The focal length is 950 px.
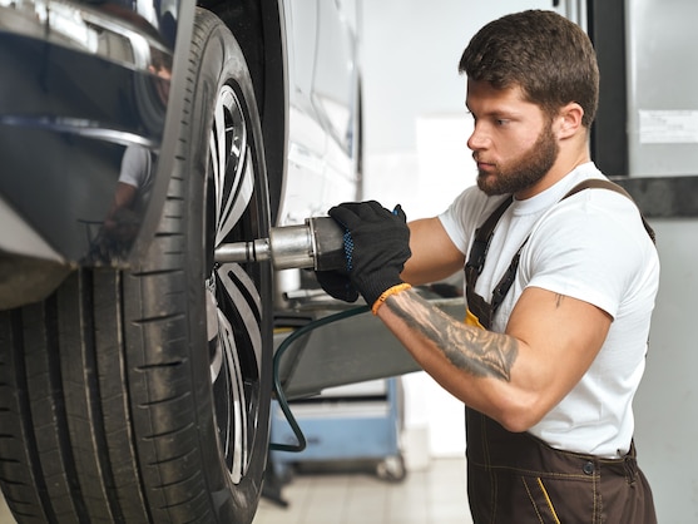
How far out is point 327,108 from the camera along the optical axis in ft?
7.50

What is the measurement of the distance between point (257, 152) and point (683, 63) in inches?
58.0

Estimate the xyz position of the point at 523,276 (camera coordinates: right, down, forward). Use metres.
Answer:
(0.28, 0.02, 1.53)

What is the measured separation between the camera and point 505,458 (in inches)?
64.1

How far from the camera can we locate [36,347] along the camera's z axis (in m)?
1.07

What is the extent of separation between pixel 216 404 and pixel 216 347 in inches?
3.9

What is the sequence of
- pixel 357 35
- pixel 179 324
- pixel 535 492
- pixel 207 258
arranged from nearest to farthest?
pixel 179 324 → pixel 207 258 → pixel 535 492 → pixel 357 35

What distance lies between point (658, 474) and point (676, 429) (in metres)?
0.14

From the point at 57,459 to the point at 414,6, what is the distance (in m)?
4.63

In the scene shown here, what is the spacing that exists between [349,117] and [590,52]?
4.41 ft

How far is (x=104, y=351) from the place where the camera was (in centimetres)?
106

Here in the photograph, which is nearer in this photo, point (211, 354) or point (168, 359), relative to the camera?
point (168, 359)

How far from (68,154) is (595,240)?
859mm

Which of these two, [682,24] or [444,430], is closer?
[682,24]

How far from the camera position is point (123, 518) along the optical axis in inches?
46.4

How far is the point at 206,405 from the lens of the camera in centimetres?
115

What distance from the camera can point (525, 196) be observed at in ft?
5.34

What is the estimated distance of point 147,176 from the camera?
35.7 inches

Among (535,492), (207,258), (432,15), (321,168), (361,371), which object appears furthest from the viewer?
(432,15)

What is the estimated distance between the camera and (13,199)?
0.79 m

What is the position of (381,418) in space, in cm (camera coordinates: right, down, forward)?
(16, 79, 480)

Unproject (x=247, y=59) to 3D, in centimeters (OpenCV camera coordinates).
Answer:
(-18, -36, 168)

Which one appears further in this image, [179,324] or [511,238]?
[511,238]
